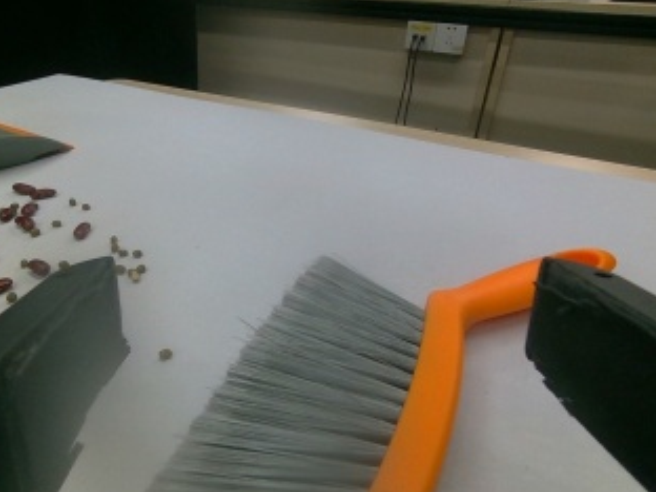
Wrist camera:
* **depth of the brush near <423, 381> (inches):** 6.2
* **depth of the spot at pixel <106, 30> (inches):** 40.2
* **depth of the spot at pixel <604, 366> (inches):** 3.0
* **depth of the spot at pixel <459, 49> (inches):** 53.8
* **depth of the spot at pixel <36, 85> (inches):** 21.7
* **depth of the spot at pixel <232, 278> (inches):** 9.1
